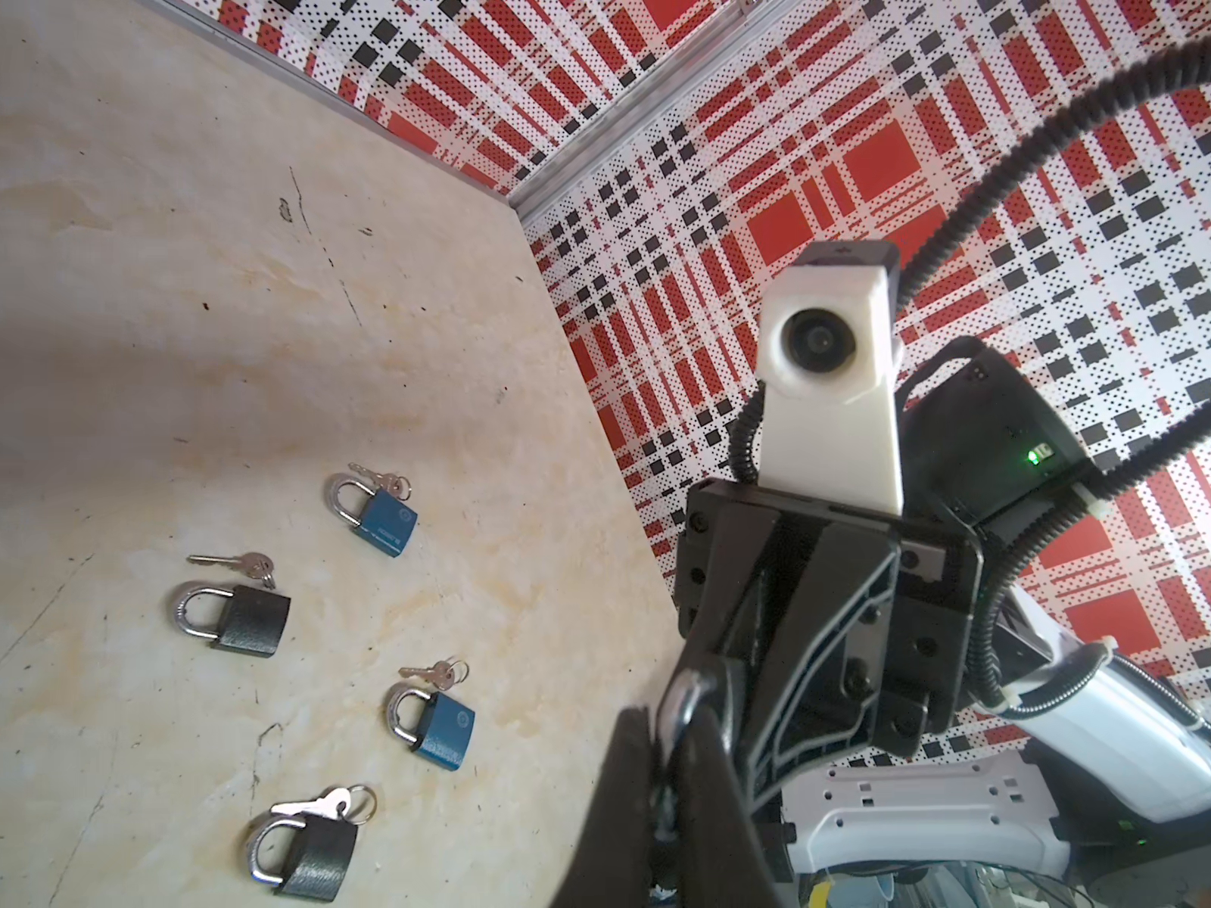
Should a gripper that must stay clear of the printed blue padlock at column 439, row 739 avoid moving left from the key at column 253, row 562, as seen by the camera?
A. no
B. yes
A
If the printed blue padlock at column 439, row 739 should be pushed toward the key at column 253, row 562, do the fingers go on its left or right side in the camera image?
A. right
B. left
A
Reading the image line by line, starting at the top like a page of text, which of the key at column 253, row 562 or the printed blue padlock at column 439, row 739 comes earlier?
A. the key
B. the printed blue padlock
A
